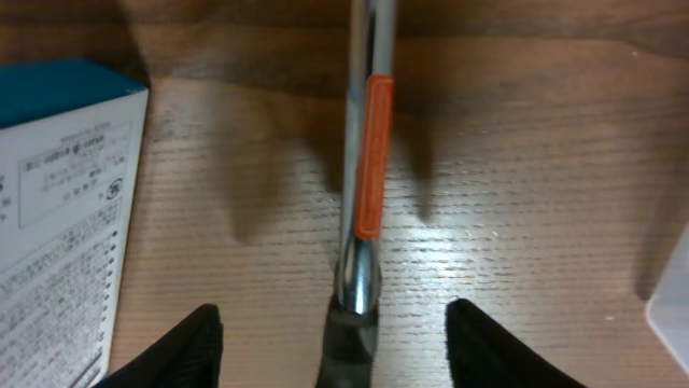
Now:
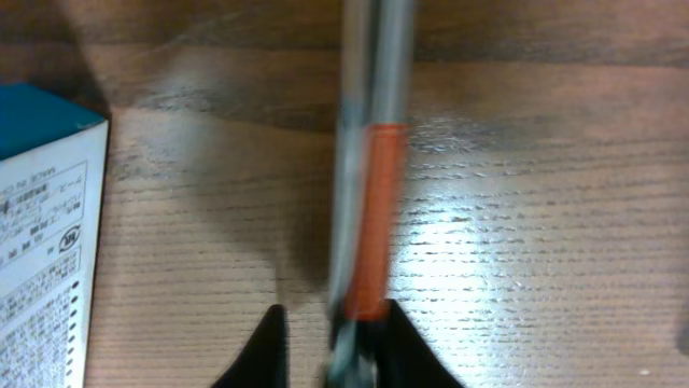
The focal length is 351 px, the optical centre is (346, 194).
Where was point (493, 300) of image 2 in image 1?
[474, 249]
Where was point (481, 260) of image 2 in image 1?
[462, 211]
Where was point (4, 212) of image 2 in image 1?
[75, 153]
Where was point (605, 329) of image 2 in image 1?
[573, 276]
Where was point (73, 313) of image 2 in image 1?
[111, 260]
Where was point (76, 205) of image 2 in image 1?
[121, 159]
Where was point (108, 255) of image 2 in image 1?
[140, 211]
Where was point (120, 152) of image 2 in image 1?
[156, 117]
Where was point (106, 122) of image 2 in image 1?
[147, 90]
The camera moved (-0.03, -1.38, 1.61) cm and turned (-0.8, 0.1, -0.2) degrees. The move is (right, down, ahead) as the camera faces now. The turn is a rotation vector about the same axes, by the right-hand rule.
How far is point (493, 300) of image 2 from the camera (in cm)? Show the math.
Same point in image 1: (474, 249)
Lens distortion: small
With the camera's turn undone = (474, 249) rotated by (0.8, -0.1, 0.2) degrees = (473, 244)
Disparity in y = 244 − 300 = -56 px
Pixels from centre = 244 − 194 = 50 px
Depth = (focal length × move down − pixels from centre × move ahead) ÷ disparity = (351 × (-1.38) − 50 × 1.61) ÷ (-56) = (-484.38 − 80.5) ÷ (-56) = -564.88 ÷ (-56) = 10.1 cm
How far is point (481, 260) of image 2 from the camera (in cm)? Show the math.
Same point in image 1: (462, 211)
Lens distortion: small
With the camera's turn undone = (462, 211) rotated by (0.8, -0.1, 0.2) degrees = (461, 206)
Disparity in y = 206 − 260 = -54 px
Pixels from centre = 206 − 194 = 12 px
Depth = (focal length × move down − pixels from centre × move ahead) ÷ disparity = (351 × (-1.38) − 12 × 1.61) ÷ (-54) = (-484.38 − 19.32) ÷ (-54) = -503.7 ÷ (-54) = 9.3 cm
